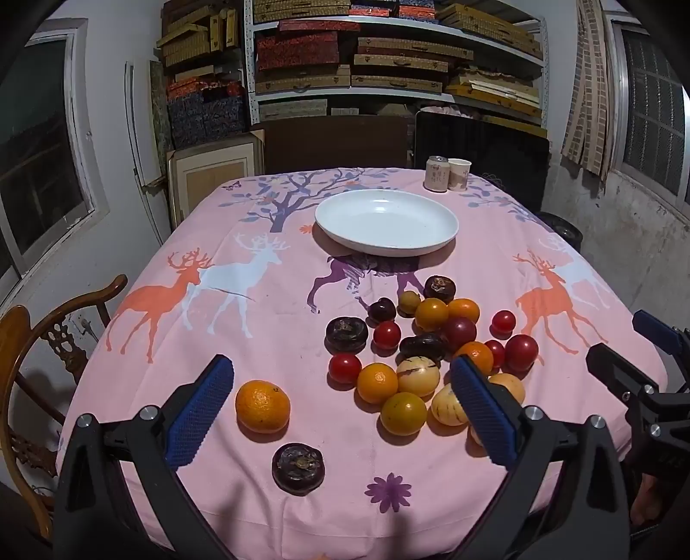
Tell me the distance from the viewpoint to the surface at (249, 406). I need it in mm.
I'd estimate 179 mm.
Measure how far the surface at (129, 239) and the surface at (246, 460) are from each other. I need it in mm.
It comes to 1488 mm.
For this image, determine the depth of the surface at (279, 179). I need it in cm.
72.8 cm.
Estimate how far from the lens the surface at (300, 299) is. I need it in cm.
Maybe 33.3 cm.
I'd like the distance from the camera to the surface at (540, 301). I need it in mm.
Close to 307 mm.
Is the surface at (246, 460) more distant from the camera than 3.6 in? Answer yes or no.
yes
